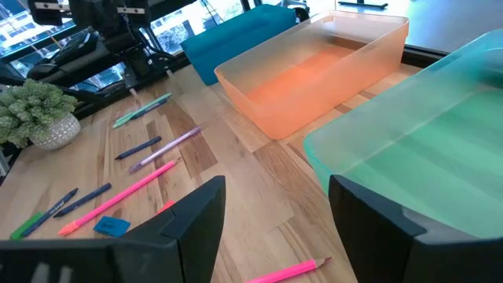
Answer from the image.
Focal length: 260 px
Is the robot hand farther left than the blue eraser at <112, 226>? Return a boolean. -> False
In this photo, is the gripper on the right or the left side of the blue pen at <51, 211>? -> Right.
